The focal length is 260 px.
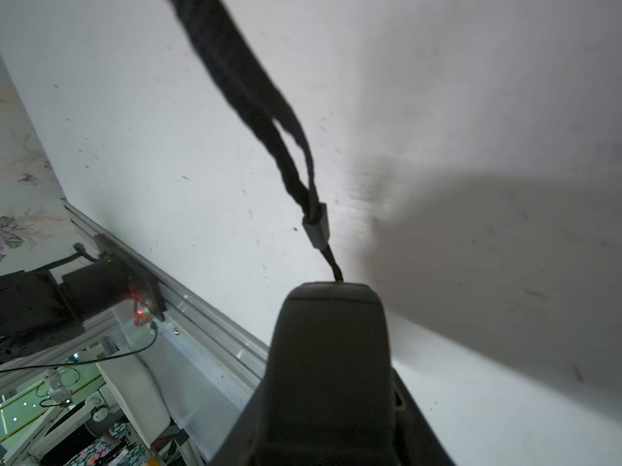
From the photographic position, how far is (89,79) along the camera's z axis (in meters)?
0.241

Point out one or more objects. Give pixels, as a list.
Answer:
- tape measure (325, 342)
- strap (256, 101)

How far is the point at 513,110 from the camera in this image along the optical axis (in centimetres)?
6.5

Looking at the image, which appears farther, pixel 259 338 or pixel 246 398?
pixel 246 398

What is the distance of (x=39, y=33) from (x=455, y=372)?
1.474ft

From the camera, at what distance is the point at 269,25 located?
102 millimetres

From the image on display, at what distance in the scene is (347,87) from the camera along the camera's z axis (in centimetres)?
9.1

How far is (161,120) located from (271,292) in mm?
133

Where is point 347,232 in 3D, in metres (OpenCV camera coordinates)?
(0.016, 0.000, 0.113)

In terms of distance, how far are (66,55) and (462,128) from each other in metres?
0.350

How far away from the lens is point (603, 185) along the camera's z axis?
59 mm

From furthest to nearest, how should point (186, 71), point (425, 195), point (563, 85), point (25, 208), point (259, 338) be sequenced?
point (25, 208)
point (259, 338)
point (186, 71)
point (425, 195)
point (563, 85)

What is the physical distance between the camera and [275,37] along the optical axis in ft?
0.336

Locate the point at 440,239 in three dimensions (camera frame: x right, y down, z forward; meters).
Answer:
(0.045, 0.002, 0.088)

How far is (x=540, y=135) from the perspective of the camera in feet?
0.207

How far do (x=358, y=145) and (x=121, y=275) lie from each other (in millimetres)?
397

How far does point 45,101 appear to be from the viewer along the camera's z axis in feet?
1.197

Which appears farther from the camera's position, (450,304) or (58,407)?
(58,407)
